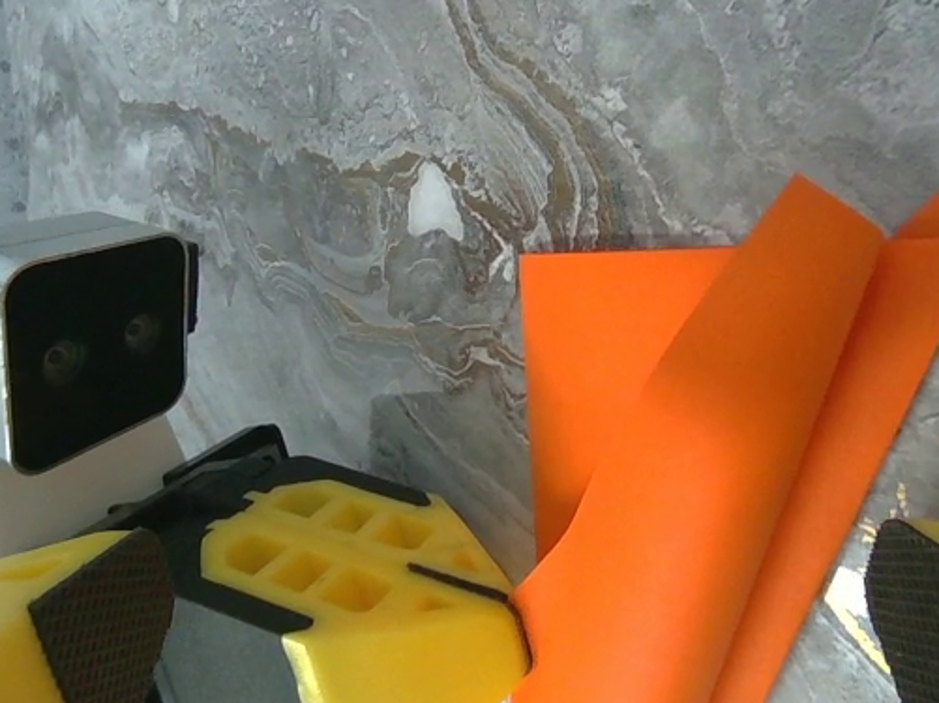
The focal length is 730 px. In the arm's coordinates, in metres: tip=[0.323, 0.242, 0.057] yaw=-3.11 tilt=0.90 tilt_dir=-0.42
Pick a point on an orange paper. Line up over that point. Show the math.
Orange paper: pixel (722, 394)
Spot straight below the gripper: (622, 516)
Offset right in the picture ≈ 0.015 m
Offset up in the picture ≈ 0.020 m
Picture right, in the arm's axes = (cos(yaw), sin(yaw)) = (cos(-3.11), sin(-3.11)) = (-1.000, -0.032)
Picture up, in the arm's axes = (-sin(yaw), cos(yaw)) = (0.032, -1.000)
Move = offset right × picture right + offset up × picture up = 0.015 × (-1.000, -0.032) + 0.020 × (0.032, -1.000) = (-0.014, -0.020) m
Goal = tip + move = (0.323, 0.242) + (-0.014, -0.020) = (0.309, 0.222) m
Distance to move = √((-0.014)² + (-0.020)²) = 0.024 m
Lined up before moving (within 0.02 m)? 0.024 ≥ 0.02, so no
